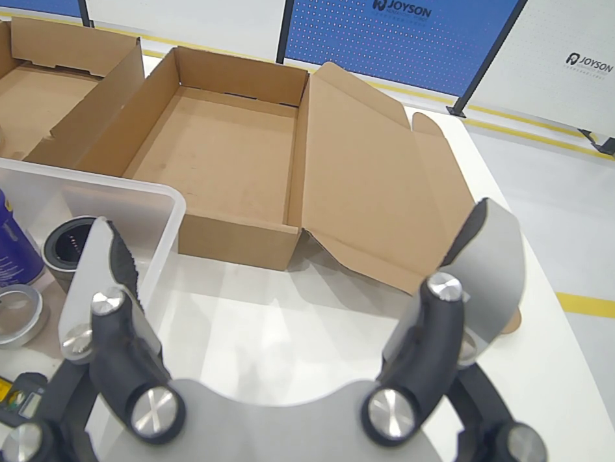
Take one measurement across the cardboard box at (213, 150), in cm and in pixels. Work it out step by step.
Physical size ≈ 52.9 cm
Edges: (58, 124), (471, 195)
Size in the image = √((471 − 58)² + (195 − 124)²) = 419 px
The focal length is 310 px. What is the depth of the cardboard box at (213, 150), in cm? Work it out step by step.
Depth = focal length × physical size / size in the image = 310 × 52.9 / 419 = 39.1 cm
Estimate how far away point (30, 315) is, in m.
0.242
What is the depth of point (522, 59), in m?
2.112
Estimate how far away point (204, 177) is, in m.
0.382
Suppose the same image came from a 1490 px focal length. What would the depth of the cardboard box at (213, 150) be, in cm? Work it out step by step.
Depth = focal length × physical size / size in the image = 1490 × 52.9 / 419 = 188.1 cm
